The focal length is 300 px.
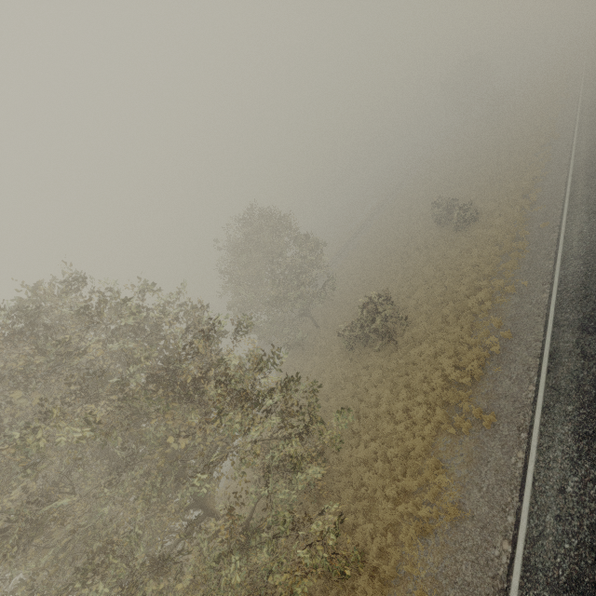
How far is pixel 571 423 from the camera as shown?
33.2ft

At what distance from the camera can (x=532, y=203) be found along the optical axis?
76.1 feet

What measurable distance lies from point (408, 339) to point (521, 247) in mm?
9344

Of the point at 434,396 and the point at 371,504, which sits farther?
the point at 434,396

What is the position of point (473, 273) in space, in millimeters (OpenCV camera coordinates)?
(12195, -1714, 20703)

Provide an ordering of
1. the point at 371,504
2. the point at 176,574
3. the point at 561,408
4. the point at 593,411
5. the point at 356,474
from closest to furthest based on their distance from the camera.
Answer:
the point at 176,574, the point at 593,411, the point at 561,408, the point at 371,504, the point at 356,474

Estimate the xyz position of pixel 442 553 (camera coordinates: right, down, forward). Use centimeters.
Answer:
(479, 845, 985)

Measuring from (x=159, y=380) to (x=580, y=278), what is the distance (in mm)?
19064

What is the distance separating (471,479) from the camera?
11.0 metres

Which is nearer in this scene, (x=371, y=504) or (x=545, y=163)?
(x=371, y=504)

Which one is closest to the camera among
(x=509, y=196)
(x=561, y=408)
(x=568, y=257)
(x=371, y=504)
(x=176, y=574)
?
(x=176, y=574)

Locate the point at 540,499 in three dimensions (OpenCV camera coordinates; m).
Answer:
(7.45, 6.19, 9.15)

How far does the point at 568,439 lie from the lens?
32.3 ft

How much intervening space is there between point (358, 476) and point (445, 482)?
4.06 m

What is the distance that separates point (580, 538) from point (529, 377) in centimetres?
594

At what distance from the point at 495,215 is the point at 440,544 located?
80.7 ft

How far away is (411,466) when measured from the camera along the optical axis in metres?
13.1

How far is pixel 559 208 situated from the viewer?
803 inches

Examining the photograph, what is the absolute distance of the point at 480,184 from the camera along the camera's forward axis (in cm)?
3225

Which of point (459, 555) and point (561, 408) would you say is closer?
point (459, 555)

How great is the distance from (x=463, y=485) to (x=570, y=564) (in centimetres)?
343
